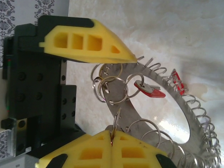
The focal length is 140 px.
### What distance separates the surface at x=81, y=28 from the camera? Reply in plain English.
That's 93mm.

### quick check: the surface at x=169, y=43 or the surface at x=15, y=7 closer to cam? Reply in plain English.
The surface at x=169, y=43, by the look of it.

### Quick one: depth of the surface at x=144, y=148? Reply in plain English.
Roughly 68mm.

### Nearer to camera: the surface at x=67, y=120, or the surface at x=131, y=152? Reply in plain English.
The surface at x=131, y=152 is closer to the camera.

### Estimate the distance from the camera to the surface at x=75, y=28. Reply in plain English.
93mm from the camera.

